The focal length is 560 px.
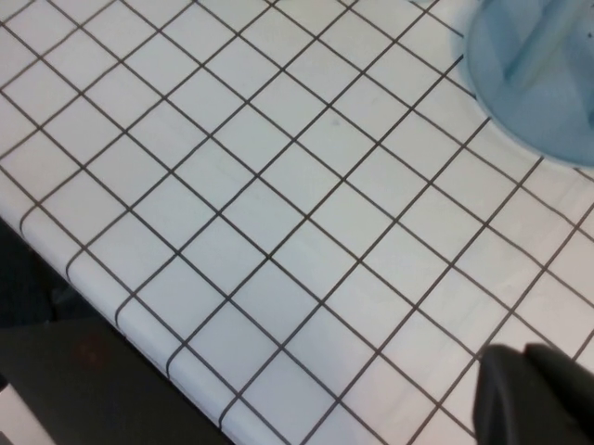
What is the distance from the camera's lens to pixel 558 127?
1.358 feet

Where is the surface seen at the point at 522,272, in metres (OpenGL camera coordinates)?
(0.152, -0.025, -0.380)

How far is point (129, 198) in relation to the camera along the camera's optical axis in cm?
39.7

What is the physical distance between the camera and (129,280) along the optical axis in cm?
37.4

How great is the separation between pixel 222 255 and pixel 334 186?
9.4cm

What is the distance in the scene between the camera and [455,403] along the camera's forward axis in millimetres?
348

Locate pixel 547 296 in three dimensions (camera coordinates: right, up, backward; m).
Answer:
(0.166, -0.041, -0.374)

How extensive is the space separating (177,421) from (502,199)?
0.268 metres

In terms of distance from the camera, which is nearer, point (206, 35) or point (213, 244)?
point (213, 244)

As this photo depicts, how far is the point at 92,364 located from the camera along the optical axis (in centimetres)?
38.6

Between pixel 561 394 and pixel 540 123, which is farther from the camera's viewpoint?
pixel 540 123

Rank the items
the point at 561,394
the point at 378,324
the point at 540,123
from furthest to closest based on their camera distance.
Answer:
the point at 540,123 → the point at 378,324 → the point at 561,394

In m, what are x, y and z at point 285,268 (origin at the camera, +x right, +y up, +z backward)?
(-0.007, -0.023, -0.380)

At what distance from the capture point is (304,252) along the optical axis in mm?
385

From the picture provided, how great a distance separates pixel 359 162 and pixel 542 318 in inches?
6.35

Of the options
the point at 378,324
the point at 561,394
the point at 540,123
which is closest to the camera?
the point at 561,394

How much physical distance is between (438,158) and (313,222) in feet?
0.341

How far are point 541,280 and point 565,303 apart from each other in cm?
2.1

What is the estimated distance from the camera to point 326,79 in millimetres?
434

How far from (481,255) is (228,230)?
0.173m

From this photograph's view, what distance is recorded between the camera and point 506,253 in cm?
38.4

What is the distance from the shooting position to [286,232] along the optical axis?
39.0 centimetres

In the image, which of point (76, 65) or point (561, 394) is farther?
point (76, 65)
